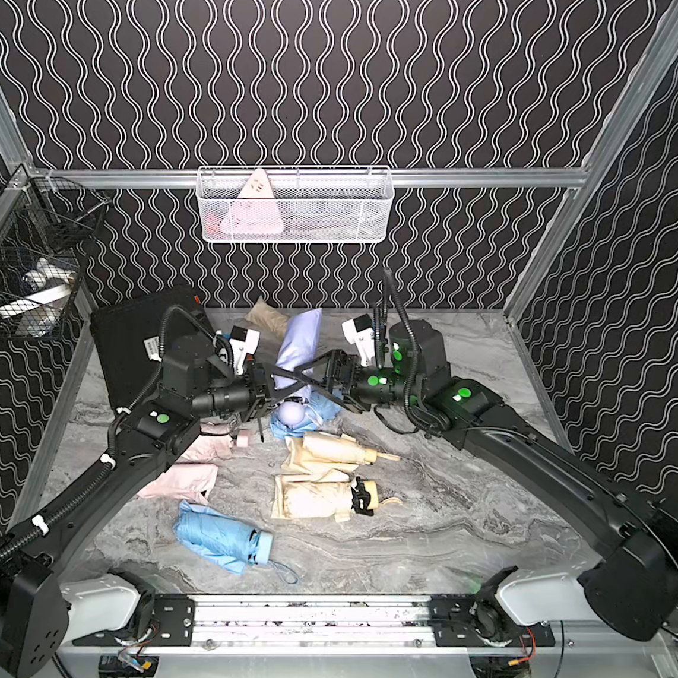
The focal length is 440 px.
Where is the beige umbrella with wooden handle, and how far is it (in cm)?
(298, 496), 85.8 cm
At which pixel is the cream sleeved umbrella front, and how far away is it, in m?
(317, 452), 0.923 m
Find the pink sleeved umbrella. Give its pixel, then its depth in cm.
(205, 447), 92.7 cm
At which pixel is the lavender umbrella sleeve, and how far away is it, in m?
(301, 337), 0.742 m
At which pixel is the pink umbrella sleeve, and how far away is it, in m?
(194, 482), 0.873 m
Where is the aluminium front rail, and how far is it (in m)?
(222, 624), 0.769 m
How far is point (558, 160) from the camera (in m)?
0.944
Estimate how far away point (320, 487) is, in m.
0.870
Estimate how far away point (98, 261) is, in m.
1.157
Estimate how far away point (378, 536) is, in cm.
85.6
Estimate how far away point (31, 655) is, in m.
0.417
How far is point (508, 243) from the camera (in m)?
1.113
